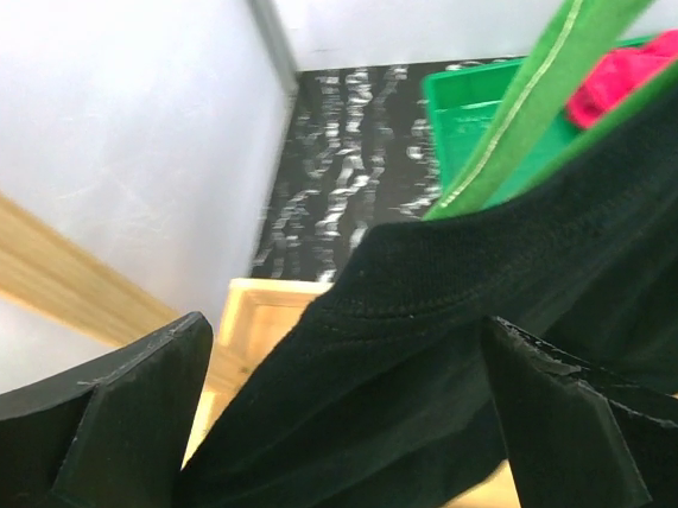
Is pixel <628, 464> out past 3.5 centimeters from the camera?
Yes
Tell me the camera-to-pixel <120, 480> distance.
About 9.3 centimeters
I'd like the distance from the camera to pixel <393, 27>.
About 72.4 centimeters
